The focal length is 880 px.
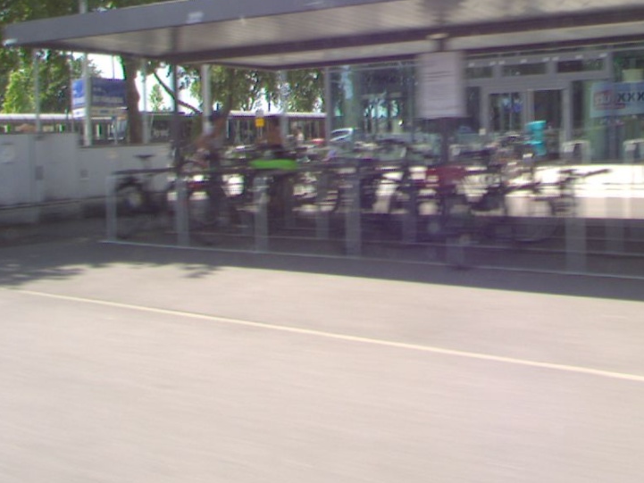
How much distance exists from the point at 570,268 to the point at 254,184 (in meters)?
4.60

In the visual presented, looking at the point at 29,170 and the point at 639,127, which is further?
the point at 639,127

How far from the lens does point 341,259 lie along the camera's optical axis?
914 centimetres

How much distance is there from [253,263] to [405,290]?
2.22 meters

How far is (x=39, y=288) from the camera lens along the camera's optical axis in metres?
8.23

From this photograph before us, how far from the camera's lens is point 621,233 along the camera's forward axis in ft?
33.3

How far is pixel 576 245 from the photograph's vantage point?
949 centimetres

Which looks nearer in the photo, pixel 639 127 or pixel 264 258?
pixel 264 258

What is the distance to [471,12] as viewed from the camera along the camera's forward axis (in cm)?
829

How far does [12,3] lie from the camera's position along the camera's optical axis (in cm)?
3796

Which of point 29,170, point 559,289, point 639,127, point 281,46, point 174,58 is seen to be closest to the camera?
point 559,289

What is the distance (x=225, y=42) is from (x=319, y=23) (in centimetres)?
188

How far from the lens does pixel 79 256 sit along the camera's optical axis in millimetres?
9986

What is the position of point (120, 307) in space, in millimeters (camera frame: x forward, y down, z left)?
(7278, 486, 1589)

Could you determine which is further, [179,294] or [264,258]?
[264,258]

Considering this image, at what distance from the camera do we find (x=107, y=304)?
7359 millimetres

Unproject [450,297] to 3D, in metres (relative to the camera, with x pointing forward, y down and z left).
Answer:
(7.07, 0.43, -1.04)

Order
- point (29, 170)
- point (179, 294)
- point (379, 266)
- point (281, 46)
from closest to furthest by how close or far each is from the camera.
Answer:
point (179, 294), point (379, 266), point (281, 46), point (29, 170)

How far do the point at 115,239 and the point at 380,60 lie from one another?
4.81 m

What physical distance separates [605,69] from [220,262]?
1701 centimetres

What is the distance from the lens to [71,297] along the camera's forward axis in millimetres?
7802

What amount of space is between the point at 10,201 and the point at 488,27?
25.4 ft

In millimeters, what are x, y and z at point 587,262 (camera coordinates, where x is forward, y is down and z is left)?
(8397, 207, -2585)
